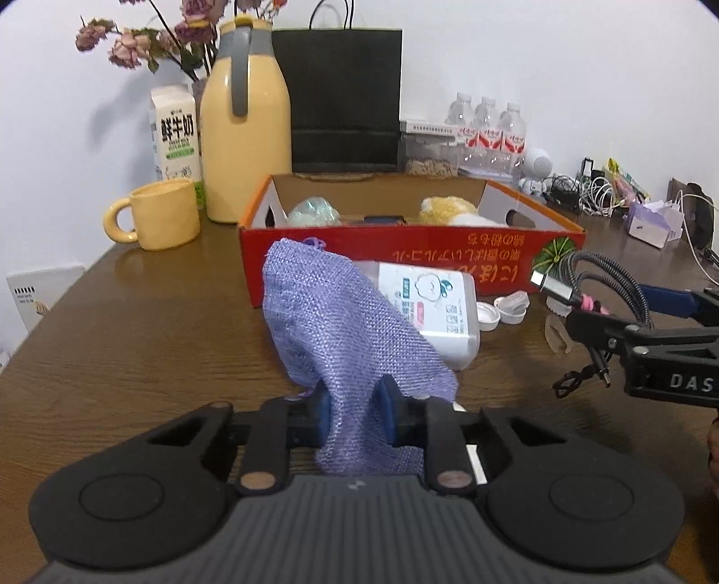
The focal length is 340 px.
<question>the purple cloth bag seen at (342, 324) or the white pack seen at (432, 310) nearer to camera
A. the purple cloth bag B. the white pack</question>
<answer>A. the purple cloth bag</answer>
<question>What's the z-distance of the surface at (256, 67) from the camera?
A. 1.364 m B. 0.707 m C. 0.366 m</question>
<answer>C. 0.366 m</answer>
<question>Depth estimate for the red box seen at (405, 252), please.
A. 0.261 m B. 0.557 m</question>
<answer>A. 0.261 m</answer>
<question>What's the z-distance of the surface at (246, 270) from the camera?
A. 0.122 m B. 0.253 m C. 0.059 m D. 0.029 m</question>
<answer>B. 0.253 m</answer>
<question>Tell me: the surface at (522, 177) or the surface at (580, 399), which is nearer the camera?
A. the surface at (522, 177) B. the surface at (580, 399)</question>
<answer>B. the surface at (580, 399)</answer>
<question>please estimate depth for the surface at (338, 404)
A. 0.061 m B. 0.030 m C. 0.249 m D. 0.123 m</question>
<answer>D. 0.123 m</answer>
